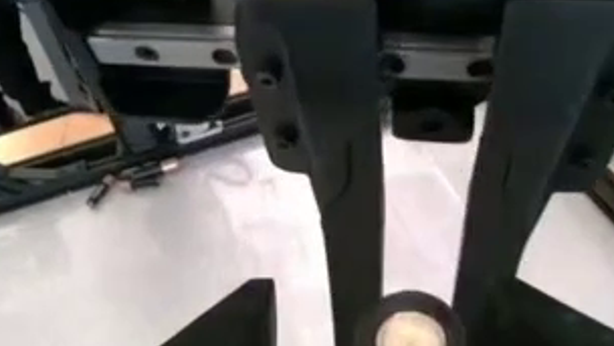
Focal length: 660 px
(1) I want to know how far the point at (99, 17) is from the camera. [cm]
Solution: The camera is 16.0 centimeters from the point at (99, 17).
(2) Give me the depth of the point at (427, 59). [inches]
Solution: Maybe 5.8 inches.
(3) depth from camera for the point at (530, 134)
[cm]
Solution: Looks like 12.4 centimeters.
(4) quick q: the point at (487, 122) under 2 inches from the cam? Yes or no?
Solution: no
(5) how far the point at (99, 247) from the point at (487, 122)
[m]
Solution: My estimate is 0.559 meters.
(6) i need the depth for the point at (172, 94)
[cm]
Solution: Roughly 18.4 centimeters.
